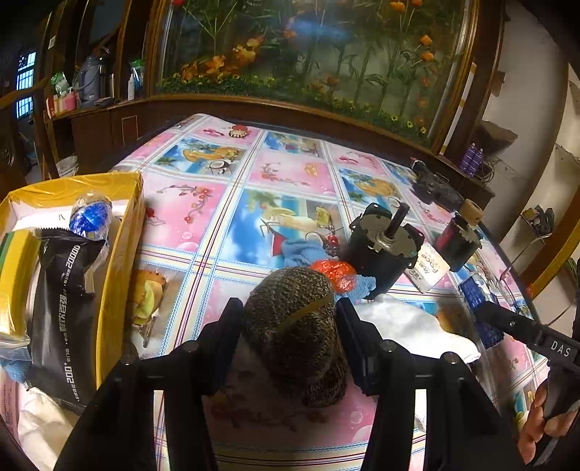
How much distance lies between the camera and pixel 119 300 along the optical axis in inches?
4.45

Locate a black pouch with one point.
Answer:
[62, 315]

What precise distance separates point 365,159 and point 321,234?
1.151ft

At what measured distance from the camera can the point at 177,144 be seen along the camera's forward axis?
33.4cm

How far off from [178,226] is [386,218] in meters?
0.20

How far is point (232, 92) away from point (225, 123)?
74.9cm

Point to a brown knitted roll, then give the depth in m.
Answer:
[297,326], 0.094 m

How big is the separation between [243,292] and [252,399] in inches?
3.30

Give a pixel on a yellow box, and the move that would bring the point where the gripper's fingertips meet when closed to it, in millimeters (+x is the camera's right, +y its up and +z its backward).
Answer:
(120, 261), offset (-120, 22, 6)

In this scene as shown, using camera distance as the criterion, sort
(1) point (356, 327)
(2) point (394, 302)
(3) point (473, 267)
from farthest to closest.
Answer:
(3) point (473, 267) > (2) point (394, 302) > (1) point (356, 327)

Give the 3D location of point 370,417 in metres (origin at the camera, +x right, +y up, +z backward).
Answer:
(0.056, -0.121, -0.113)

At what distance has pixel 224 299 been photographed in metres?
0.16

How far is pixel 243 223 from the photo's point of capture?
0.23 meters

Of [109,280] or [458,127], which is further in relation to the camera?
[458,127]

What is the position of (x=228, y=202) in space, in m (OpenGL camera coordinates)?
(-0.072, 0.049, -0.254)

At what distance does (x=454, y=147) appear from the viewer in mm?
1157

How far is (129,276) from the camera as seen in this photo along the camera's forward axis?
14.0 cm

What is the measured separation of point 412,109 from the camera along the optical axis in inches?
41.28

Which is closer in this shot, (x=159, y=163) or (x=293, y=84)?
(x=159, y=163)

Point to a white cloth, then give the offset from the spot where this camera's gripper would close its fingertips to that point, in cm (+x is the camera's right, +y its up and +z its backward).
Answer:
[410,326], offset (8.0, -2.0, 0.6)

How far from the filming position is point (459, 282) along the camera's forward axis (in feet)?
0.79
